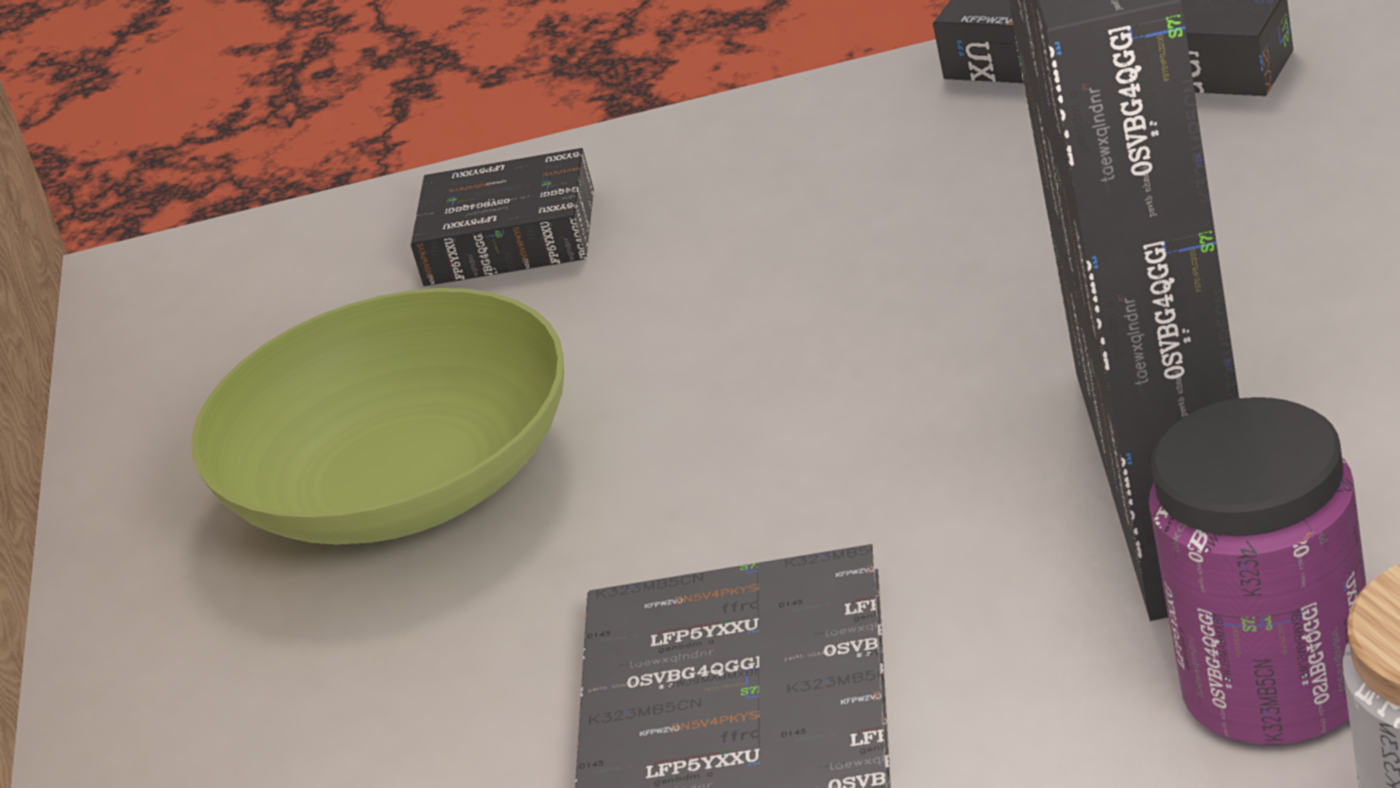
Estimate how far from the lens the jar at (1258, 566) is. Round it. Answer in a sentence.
Relative to the camera, the jar at (1258, 566) sits at a depth of 1.2 m.
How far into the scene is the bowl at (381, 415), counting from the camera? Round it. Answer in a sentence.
As far as I can tell, the bowl at (381, 415) is 1.6 m from the camera.
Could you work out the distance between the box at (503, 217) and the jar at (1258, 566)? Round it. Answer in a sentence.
The segment joining the box at (503, 217) and the jar at (1258, 566) has a length of 0.6 m.
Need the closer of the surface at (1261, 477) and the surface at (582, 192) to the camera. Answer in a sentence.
Comparing the surface at (1261, 477) with the surface at (582, 192), the nearer to the camera is the surface at (1261, 477).
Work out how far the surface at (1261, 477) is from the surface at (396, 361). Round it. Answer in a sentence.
A straight line from the surface at (1261, 477) to the surface at (396, 361) would be 0.5 m long.
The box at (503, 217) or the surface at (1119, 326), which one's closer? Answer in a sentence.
Measured from the camera, the closer of the surface at (1119, 326) and the box at (503, 217) is the surface at (1119, 326).
